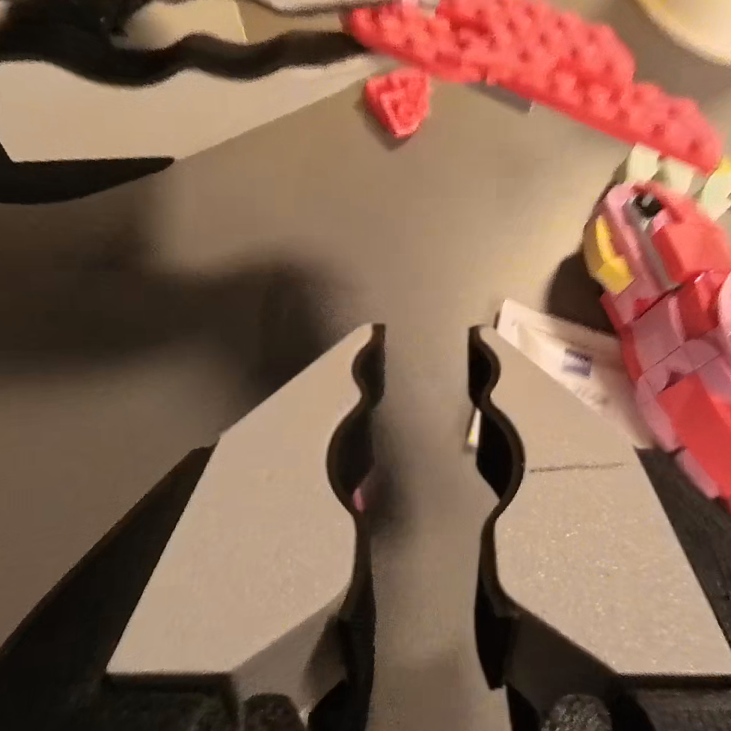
camera range to the spot at column 157, row 536: 8.3 cm
camera distance difference the spot at column 395, row 658 vs the spot at column 183, row 523: 6.2 cm
3D dist the table seen at column 99, row 366 to the spot at column 37, row 301: 2.8 cm
range to the table seen at column 99, row 366: 17.6 cm
estimated depth of the spot at column 194, row 37: 15.2 cm
sensor-to-spot at column 403, row 678 distance: 14.4 cm
